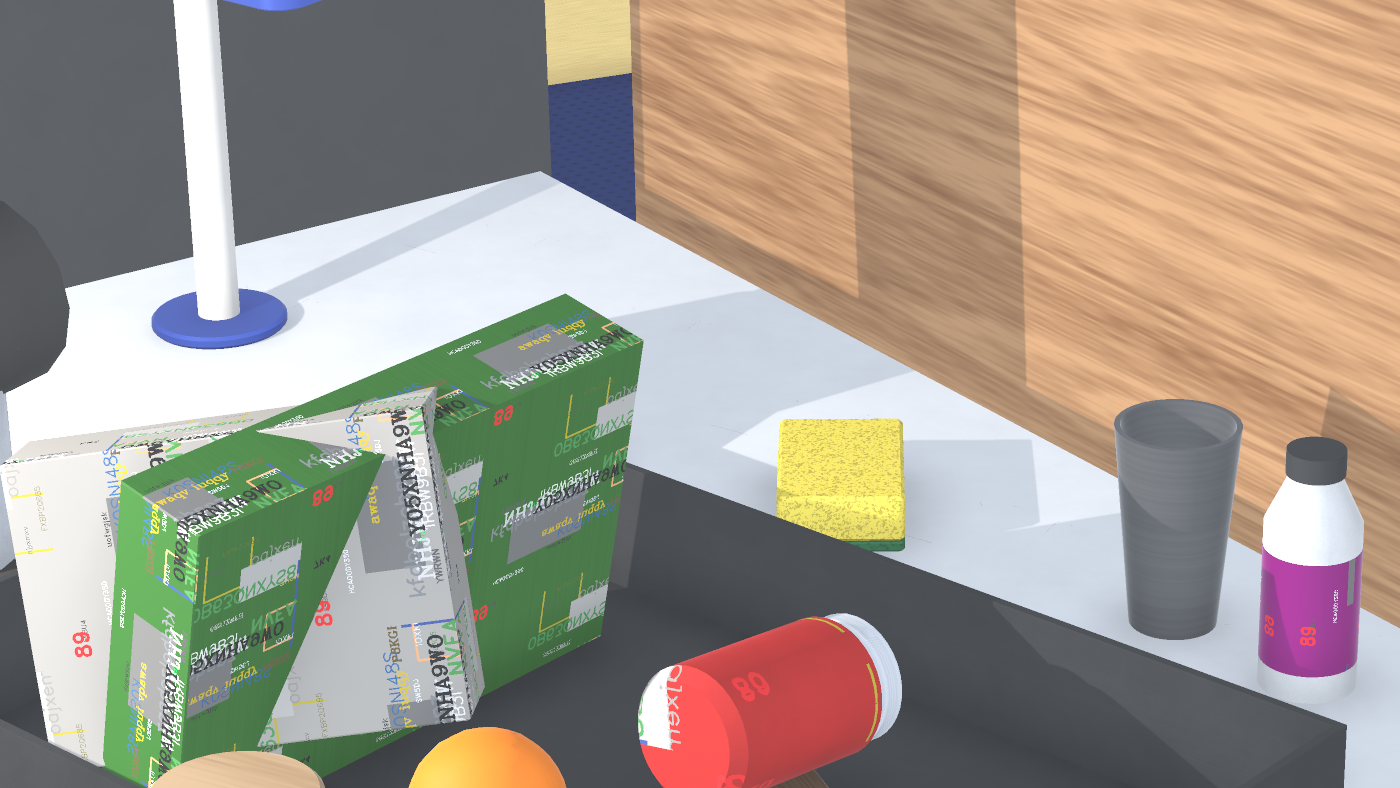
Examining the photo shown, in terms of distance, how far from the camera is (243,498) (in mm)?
1782

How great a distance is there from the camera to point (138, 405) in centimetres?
233.9

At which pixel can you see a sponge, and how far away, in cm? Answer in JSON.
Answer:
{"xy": [844, 479], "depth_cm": 214.3}

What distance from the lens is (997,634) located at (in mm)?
1915

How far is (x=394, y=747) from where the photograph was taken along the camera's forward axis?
1.937 meters

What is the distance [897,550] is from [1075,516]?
0.356 feet

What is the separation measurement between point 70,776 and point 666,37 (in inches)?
40.02

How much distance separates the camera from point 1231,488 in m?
2.005

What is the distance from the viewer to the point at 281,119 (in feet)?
12.186

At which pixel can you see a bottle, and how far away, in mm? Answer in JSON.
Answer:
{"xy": [1311, 578], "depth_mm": 1936}

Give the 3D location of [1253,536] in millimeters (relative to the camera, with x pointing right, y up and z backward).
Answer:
(320, -82, -2261)

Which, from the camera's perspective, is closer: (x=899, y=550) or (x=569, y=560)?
(x=569, y=560)

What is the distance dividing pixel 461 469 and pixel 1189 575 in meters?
0.394

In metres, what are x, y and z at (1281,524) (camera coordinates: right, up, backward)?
(0.288, -0.065, -1.936)

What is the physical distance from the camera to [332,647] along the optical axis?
1847 mm

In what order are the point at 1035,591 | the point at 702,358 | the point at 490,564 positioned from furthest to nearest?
the point at 702,358 > the point at 1035,591 > the point at 490,564

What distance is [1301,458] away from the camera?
1.925 meters

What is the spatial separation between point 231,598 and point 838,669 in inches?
11.14

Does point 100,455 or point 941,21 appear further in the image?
point 941,21
